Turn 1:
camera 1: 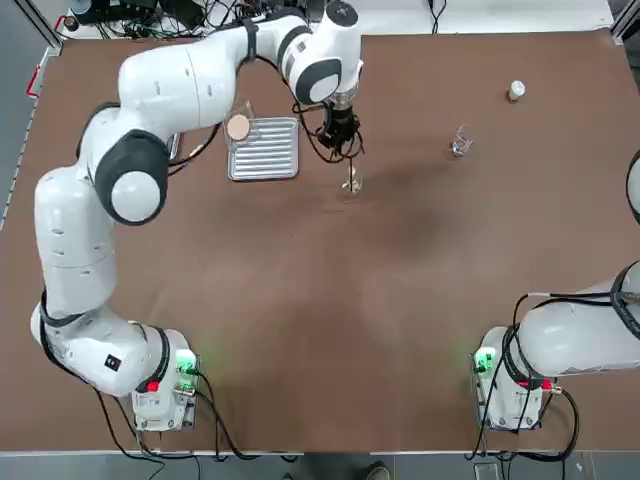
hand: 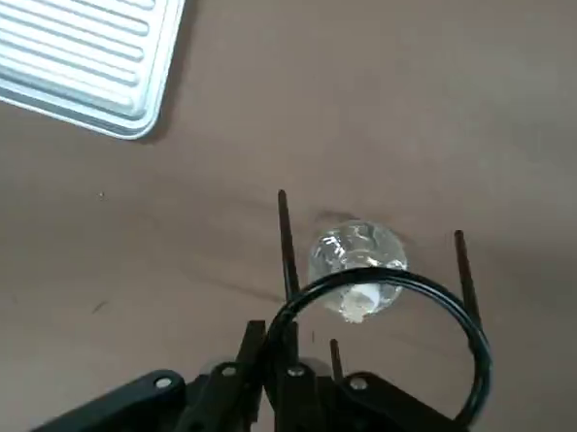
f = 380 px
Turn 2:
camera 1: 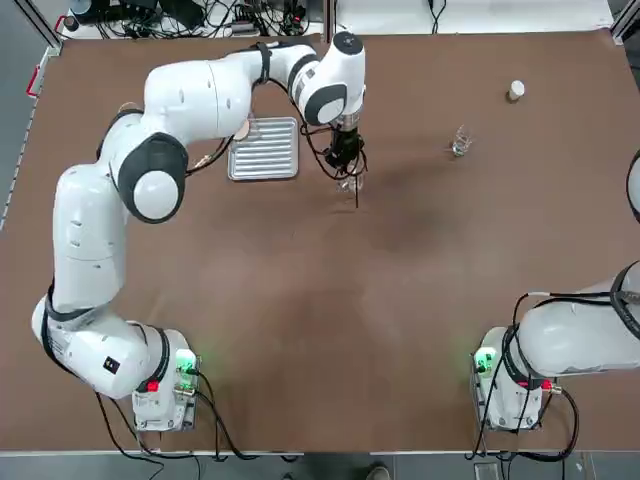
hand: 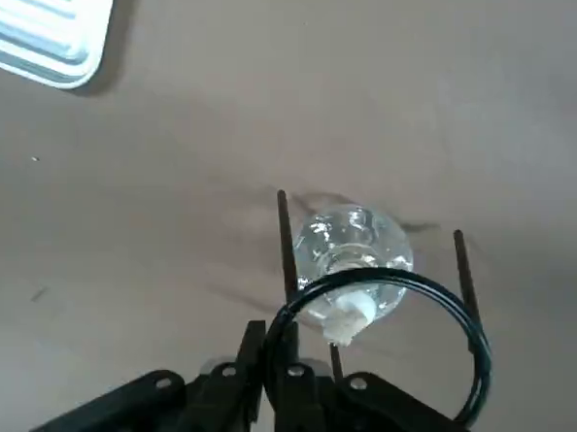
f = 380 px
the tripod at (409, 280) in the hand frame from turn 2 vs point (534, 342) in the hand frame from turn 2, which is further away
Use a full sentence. Measured from the camera, the farther of the tripod at (409, 280) in the hand frame from turn 2 and point (534, 342) in the hand frame from turn 2 is point (534, 342) in the hand frame from turn 2.
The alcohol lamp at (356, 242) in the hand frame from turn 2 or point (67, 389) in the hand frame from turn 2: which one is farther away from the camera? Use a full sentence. Ranking the alcohol lamp at (356, 242) in the hand frame from turn 2 and point (67, 389) in the hand frame from turn 2 by depth, the farther comes out as point (67, 389) in the hand frame from turn 2.
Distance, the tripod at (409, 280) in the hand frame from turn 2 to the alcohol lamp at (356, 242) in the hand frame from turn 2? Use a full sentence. Going straight from the tripod at (409, 280) in the hand frame from turn 2 to the alcohol lamp at (356, 242) in the hand frame from turn 2 covers 9.8 cm.
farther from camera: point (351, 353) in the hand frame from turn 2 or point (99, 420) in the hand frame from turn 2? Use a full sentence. Of the two, point (351, 353) in the hand frame from turn 2 and point (99, 420) in the hand frame from turn 2, the farther is point (351, 353) in the hand frame from turn 2.
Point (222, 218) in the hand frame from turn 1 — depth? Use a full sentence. The image puts point (222, 218) in the hand frame from turn 1 at a depth of 33.5 cm.
